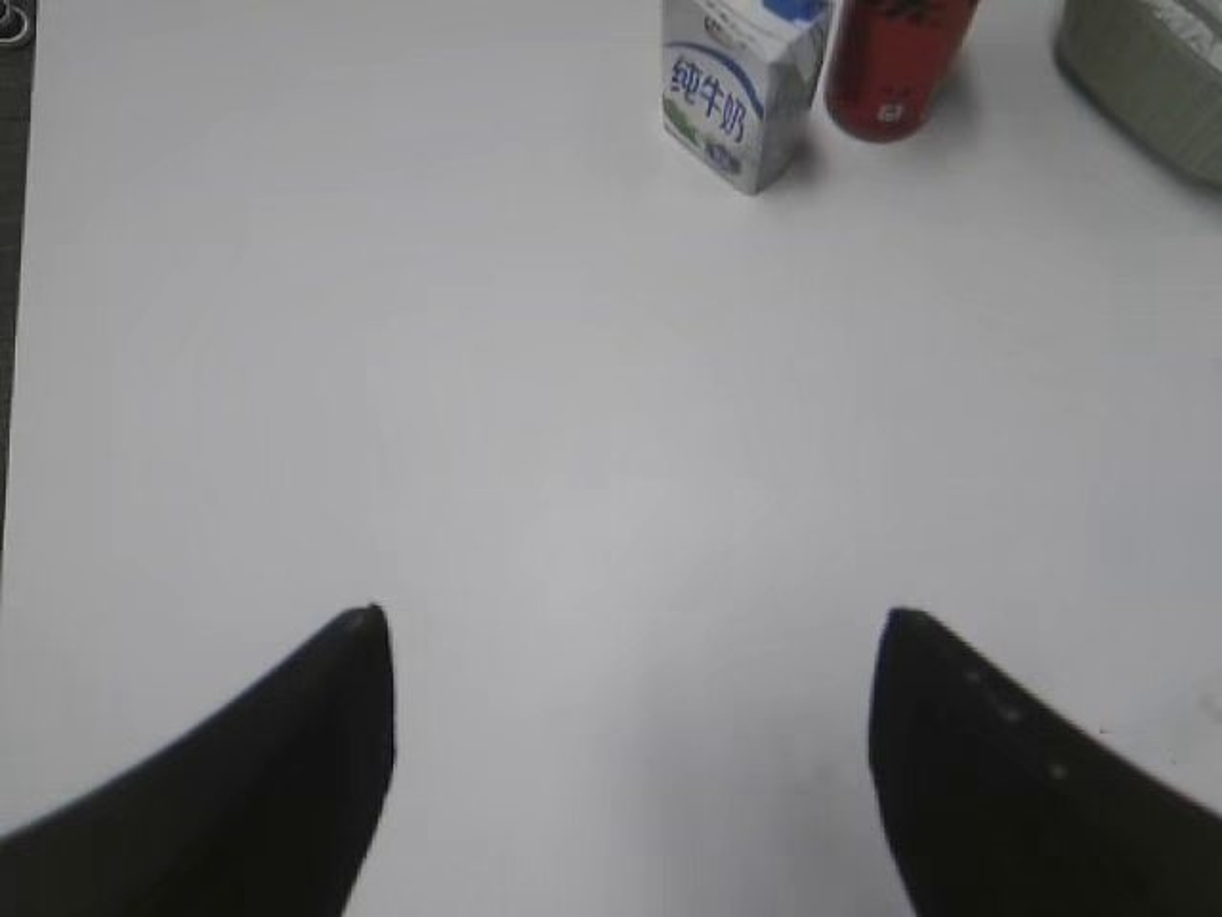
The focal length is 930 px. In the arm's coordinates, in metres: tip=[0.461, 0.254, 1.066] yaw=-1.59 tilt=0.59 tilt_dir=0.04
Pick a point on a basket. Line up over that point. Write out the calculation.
Basket: pixel (1127, 58)
Going straight down, the gripper lands at: (647, 665)
Offset right in the image ≈ 0.213 m
Offset up in the image ≈ 0.268 m
Image right, in the arm's axes = (cos(yaw), sin(yaw)) = (cos(-1.59), sin(-1.59)) = (-0.019, -1.000)
Image up, in the arm's axes = (-sin(yaw), cos(yaw)) = (1.000, -0.019)
Move = offset right × image right + offset up × image up = 0.213 × (-0.019, -1.000) + 0.268 × (1.000, -0.019) = (0.264, -0.218) m
Target = tip + move = (0.461, 0.254) + (0.264, -0.218) = (0.725, 0.036) m
Length of the move = √(0.264² + (-0.218)²) = 0.342 m
Lined up already (within 0.02 m)? 0.342 ≥ 0.02, so no
